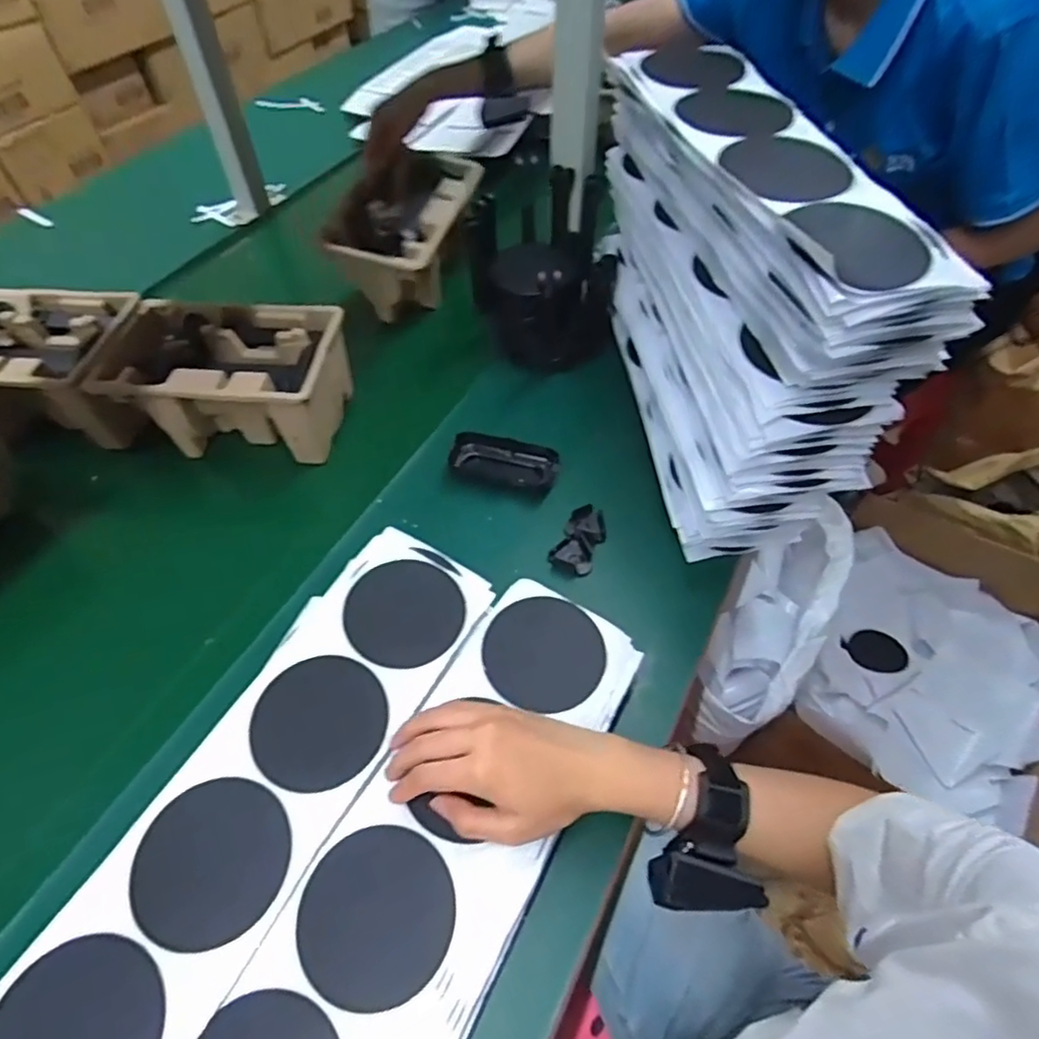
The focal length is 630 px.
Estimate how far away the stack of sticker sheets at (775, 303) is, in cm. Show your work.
Endpoints: (722, 46), (722, 557)
True span: about 46.5 cm
Span in the image = 557 - 46 = 511 px
Depth = focal length * true span / span in the image = 630 * 46.5 / 511 = 57.3 cm
